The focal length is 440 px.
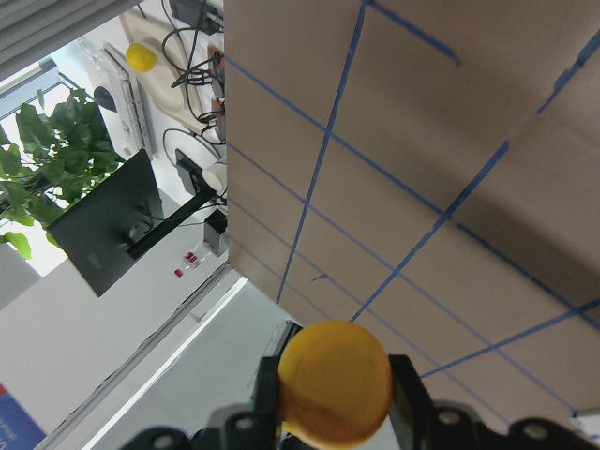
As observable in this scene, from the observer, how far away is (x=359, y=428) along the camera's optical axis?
0.447ft

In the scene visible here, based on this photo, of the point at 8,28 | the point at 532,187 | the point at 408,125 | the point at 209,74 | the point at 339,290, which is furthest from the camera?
the point at 339,290

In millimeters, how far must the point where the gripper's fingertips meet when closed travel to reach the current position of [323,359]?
20

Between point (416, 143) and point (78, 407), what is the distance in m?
1.278

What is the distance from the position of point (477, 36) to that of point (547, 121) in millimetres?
124

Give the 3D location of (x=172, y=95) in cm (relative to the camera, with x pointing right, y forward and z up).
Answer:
(-33.1, 111.2, 33.1)

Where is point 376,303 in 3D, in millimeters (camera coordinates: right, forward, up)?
(184, 1079, -194)

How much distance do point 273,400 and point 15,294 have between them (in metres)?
3.116

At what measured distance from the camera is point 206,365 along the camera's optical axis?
251.0 centimetres

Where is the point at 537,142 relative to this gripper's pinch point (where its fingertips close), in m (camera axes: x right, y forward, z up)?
(0.266, 0.354, 0.155)

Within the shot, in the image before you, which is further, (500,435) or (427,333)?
(427,333)

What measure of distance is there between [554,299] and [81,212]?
103.9 cm

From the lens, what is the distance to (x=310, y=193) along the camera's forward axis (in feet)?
3.004

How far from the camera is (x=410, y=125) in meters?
0.620

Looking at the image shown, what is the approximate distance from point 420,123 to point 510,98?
5.11 inches

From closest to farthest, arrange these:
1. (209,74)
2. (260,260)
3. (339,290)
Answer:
(209,74) < (339,290) < (260,260)

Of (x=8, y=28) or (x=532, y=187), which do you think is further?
(x=532, y=187)

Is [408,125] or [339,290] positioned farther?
[339,290]

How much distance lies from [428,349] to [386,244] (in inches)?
14.22

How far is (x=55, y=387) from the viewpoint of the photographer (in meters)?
2.367

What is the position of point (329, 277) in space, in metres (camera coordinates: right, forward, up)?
(0.073, 1.149, -0.137)

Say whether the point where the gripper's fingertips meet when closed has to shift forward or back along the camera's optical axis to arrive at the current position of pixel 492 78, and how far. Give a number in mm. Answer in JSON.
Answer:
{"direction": "forward", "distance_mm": 336}

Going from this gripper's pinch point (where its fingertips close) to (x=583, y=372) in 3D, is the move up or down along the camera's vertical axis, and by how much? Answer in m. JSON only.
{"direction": "down", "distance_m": 0.199}

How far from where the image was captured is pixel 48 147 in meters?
2.741

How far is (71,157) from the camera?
2.776m

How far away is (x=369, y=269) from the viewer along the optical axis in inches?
38.73

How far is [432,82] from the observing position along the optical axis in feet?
1.801
